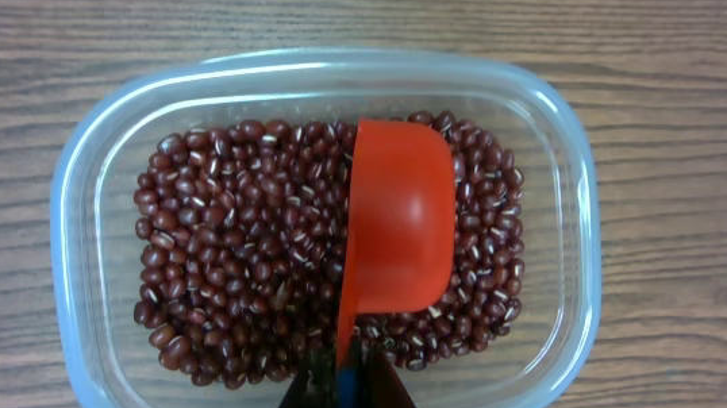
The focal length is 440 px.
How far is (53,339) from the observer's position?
0.178 meters

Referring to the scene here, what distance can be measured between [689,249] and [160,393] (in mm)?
270

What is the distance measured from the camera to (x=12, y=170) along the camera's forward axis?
17.5cm

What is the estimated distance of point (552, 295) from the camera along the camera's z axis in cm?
21.7

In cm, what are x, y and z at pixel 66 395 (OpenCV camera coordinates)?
(-12.4, 8.0, 18.0)

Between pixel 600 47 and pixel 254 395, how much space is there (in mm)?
235

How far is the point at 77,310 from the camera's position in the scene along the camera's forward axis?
0.372 feet

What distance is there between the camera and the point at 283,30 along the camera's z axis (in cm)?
19.3

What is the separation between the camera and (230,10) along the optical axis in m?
0.189

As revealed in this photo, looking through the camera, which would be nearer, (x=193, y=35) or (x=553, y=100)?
(x=553, y=100)

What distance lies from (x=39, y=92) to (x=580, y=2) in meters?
0.248

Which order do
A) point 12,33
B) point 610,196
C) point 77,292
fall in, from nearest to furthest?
point 77,292 → point 12,33 → point 610,196

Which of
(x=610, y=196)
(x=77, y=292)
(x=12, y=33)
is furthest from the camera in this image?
(x=610, y=196)

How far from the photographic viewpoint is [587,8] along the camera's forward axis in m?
0.219

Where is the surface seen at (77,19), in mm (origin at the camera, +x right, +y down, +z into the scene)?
(-117, -76, 179)

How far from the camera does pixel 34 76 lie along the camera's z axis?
0.176 metres

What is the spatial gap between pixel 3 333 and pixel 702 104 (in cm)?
34.6

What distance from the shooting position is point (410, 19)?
203 mm

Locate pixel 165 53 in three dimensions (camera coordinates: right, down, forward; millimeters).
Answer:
(-83, -64, 185)

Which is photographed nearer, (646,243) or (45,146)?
(45,146)

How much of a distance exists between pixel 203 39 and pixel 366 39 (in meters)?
0.071

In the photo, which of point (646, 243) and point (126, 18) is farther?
point (646, 243)

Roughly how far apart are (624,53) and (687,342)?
0.511 feet
